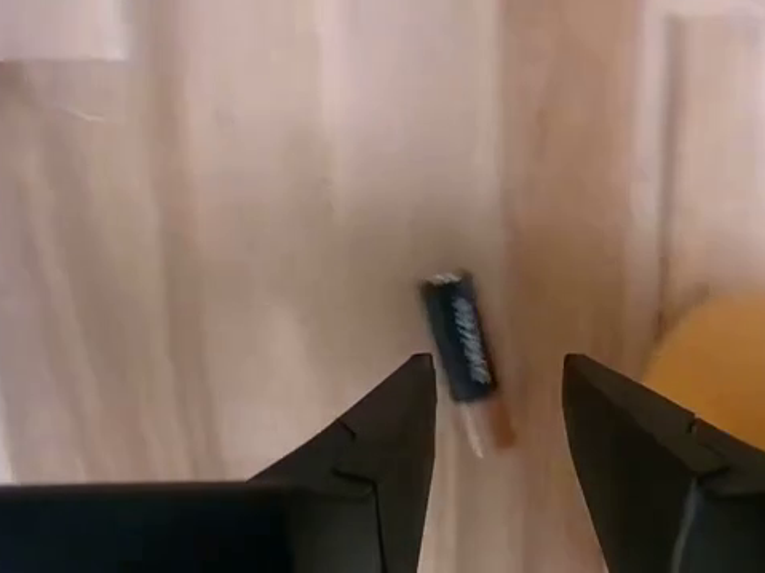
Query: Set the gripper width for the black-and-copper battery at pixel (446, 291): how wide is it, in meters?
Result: 0.013 m
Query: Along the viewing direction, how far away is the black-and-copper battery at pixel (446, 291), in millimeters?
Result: 135 mm
